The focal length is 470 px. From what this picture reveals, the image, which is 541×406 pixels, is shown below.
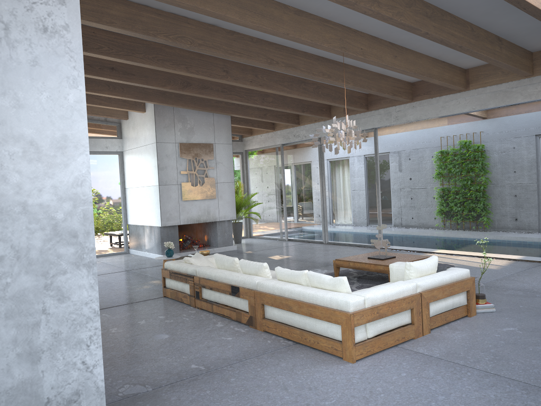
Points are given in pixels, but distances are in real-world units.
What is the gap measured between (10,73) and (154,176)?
9.38 m

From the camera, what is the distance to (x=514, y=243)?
10.8m

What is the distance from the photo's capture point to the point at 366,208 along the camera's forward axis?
1098 centimetres

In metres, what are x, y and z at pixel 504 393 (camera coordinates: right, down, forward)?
(1.62, 1.31, 3.23)

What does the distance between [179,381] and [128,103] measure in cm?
825

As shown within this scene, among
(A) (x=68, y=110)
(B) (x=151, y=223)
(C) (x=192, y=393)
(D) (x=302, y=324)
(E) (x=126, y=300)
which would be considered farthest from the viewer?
(B) (x=151, y=223)

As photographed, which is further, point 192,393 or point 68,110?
point 192,393

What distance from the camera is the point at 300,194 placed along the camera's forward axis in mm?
12816

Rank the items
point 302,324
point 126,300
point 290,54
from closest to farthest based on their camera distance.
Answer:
point 302,324 < point 126,300 < point 290,54

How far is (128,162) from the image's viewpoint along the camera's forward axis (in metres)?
12.0

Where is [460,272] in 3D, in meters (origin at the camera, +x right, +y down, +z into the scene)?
(2.02, 0.74, 4.99)

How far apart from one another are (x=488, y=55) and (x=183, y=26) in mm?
4416

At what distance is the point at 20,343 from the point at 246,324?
3.75 m

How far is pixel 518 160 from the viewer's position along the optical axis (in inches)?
480

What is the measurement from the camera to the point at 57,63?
1.70 m

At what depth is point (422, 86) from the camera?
30.9 ft

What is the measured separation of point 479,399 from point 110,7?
18.9 ft

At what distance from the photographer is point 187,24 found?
651cm

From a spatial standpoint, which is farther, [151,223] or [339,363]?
[151,223]

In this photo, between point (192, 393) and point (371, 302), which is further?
point (371, 302)

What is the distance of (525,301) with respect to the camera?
18.2 ft

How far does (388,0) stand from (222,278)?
12.5 ft

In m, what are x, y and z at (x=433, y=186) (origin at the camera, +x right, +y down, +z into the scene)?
(4.94, -0.49, 14.20)
